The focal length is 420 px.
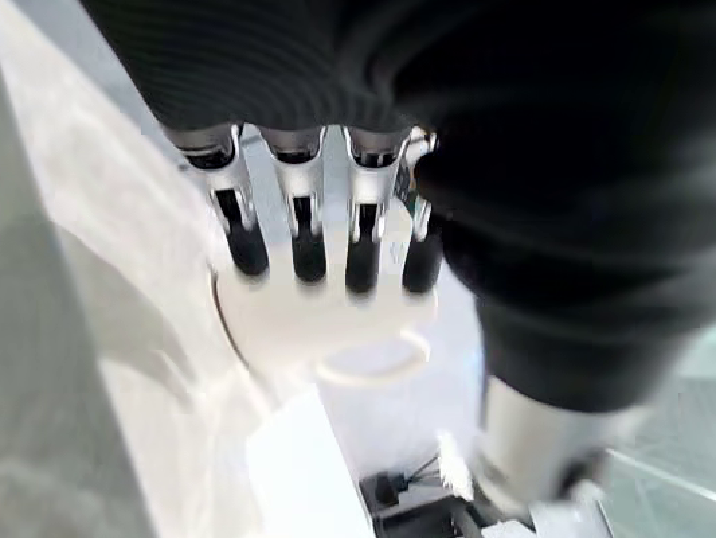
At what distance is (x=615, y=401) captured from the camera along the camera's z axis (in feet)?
0.43

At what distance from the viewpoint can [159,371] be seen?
163 mm

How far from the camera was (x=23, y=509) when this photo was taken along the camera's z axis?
9.5 cm

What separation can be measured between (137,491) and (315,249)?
92 millimetres

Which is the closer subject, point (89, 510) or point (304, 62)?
point (304, 62)

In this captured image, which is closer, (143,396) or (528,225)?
(528,225)

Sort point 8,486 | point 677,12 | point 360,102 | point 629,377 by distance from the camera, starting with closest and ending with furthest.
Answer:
point 677,12 < point 360,102 < point 8,486 < point 629,377

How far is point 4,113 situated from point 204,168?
0.332 feet

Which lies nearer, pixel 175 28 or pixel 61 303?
pixel 175 28

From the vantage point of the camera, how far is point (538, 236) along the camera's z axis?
0.06 metres

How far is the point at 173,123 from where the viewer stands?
0.246 ft

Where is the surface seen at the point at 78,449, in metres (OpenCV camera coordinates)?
(-0.068, 0.044, 0.097)

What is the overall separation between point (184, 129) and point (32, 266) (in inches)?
2.41

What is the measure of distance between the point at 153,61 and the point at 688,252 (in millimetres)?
77

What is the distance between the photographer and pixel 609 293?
0.303 ft

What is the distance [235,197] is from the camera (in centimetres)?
12.0

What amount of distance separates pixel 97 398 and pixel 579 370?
13.0cm

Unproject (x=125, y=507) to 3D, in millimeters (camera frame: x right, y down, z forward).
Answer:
(-59, 61, 100)

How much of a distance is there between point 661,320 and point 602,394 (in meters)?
0.04

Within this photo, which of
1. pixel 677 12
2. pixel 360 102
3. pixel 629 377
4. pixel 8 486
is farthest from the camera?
pixel 629 377

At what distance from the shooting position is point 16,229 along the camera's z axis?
10.5 cm

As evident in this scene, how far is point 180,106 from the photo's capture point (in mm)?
69

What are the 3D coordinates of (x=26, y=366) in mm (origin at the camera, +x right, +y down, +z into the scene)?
(-83, 24, 100)
